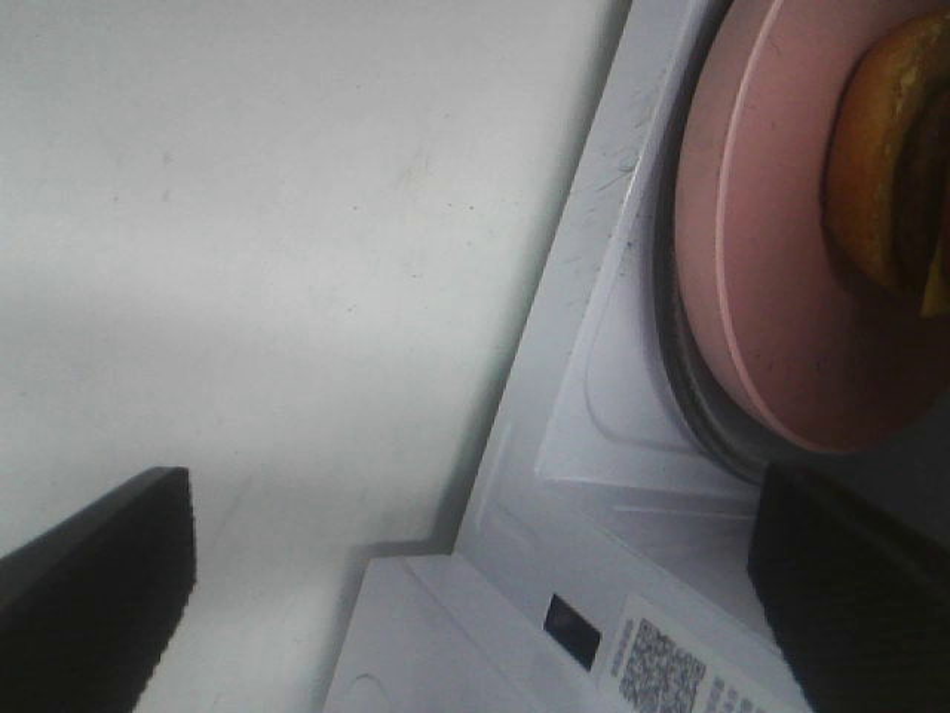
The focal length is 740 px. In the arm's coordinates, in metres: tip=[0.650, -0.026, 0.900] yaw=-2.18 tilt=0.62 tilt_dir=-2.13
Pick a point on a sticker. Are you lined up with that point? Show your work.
Sticker: at (662, 670)
Going straight down, the gripper lands at: (208, 312)
Gap right in the image ≈ 0.045 m
Gap up in the image ≈ -0.050 m
Image right, in the arm's axes = (cos(yaw), sin(yaw)) = (cos(-2.18), sin(-2.18)) = (-0.572, -0.820)
Image up, in the arm's axes = (-sin(yaw), cos(yaw)) = (0.820, -0.572)
Move = gap right × image right + gap up × image up = 0.045 × (-0.572, -0.820) + (-0.050) × (0.820, -0.572) = (-0.067, -0.008) m
Goal = tip + move = (0.650, -0.026) + (-0.067, -0.008) = (0.583, -0.034) m
Distance to move = √((-0.067)² + (-0.008)²) = 0.067 m
Lined up (within 0.02 m)? 0.067 ≥ 0.02, so no
